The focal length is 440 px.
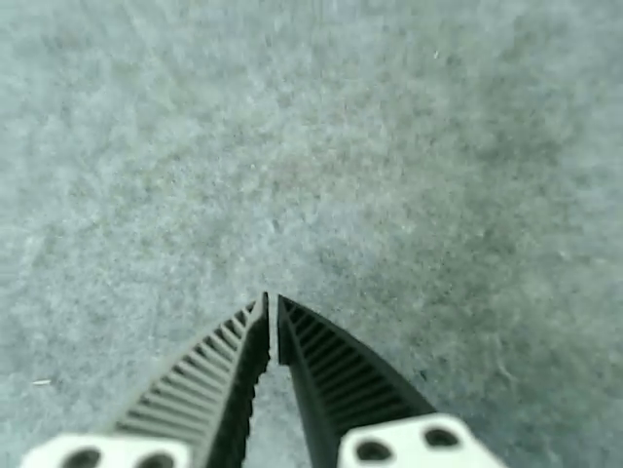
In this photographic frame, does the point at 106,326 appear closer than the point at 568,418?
No

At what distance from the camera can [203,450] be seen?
7.2 centimetres

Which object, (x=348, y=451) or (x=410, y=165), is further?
(x=410, y=165)

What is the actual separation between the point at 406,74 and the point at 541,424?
0.131 metres

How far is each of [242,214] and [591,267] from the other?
0.407 feet

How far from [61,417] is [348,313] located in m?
0.110

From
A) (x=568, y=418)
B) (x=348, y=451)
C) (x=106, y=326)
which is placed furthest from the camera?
(x=106, y=326)

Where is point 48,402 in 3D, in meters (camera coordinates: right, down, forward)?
(-0.093, 0.063, 0.162)

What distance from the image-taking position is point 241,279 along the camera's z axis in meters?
0.166

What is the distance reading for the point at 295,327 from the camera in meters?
0.110

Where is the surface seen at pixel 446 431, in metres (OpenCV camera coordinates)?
(0.024, 0.033, 0.073)

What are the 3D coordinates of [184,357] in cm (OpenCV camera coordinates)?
(-2.5, 2.7, 9.5)

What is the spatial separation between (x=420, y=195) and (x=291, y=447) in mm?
97

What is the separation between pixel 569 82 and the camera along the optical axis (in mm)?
172

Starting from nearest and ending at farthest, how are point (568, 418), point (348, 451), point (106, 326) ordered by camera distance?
1. point (348, 451)
2. point (568, 418)
3. point (106, 326)

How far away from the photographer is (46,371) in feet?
0.540

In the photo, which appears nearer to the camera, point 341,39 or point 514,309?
point 514,309

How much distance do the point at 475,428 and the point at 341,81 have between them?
0.130m

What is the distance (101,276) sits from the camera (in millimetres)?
171

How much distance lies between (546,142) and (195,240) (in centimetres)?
13.6

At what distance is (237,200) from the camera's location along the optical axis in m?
0.172

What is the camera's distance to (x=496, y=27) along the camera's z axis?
0.179 m

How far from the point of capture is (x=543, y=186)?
0.520 ft
